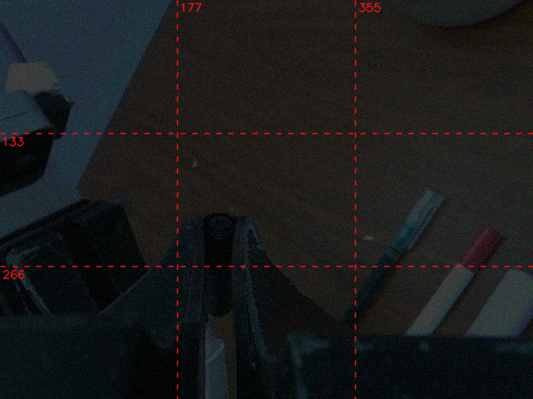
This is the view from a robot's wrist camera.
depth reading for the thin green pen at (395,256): 14.8in
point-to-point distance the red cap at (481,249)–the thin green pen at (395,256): 2.3in
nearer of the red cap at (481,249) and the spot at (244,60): the red cap at (481,249)
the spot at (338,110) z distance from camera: 18.0in
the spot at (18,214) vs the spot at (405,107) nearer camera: the spot at (18,214)
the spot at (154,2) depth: 28.8in
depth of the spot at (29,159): 8.0in
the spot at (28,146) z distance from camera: 7.7in
